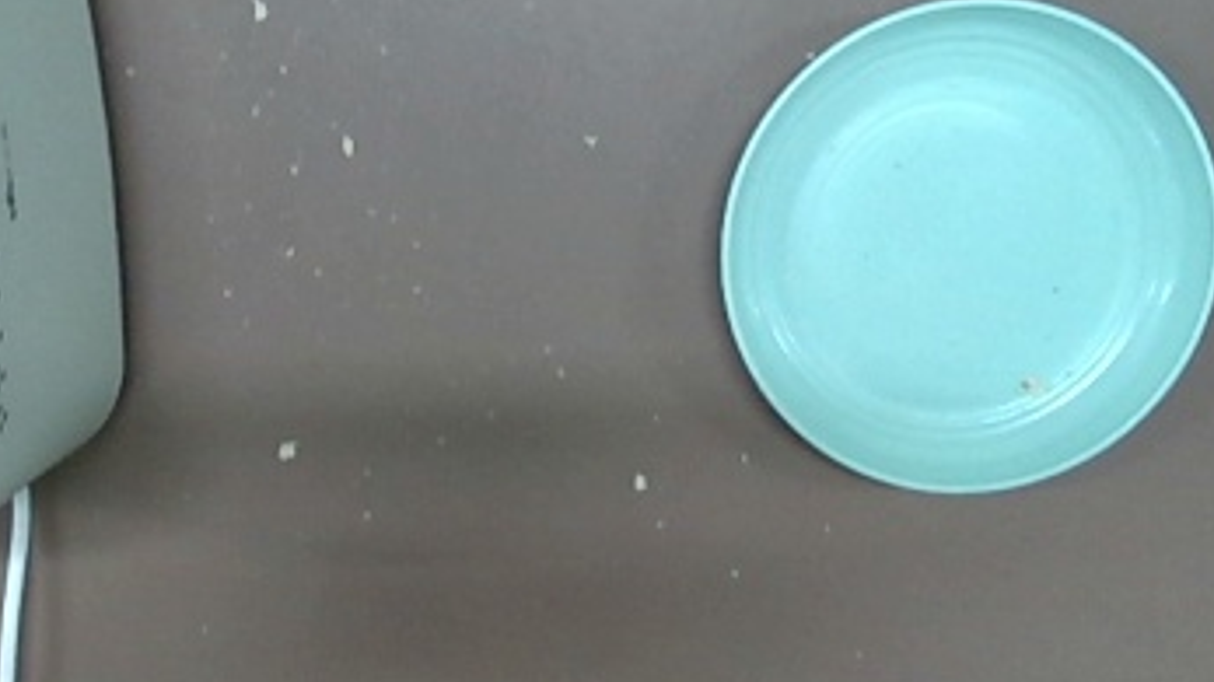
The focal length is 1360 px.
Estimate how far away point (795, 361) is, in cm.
55.4
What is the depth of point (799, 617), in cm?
58.5
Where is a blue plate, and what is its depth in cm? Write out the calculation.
Location: (970, 253)
Endpoints: (793, 425), (1152, 67)
Apparent size = √((1152 − 793)² + (425 − 67)²) = 507 px
Actual size ≈ 19.8 cm
Depth = focal length × actual size ÷ apparent size = 1360 × 19.8 ÷ 507 = 53.1 cm
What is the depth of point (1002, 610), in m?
0.582
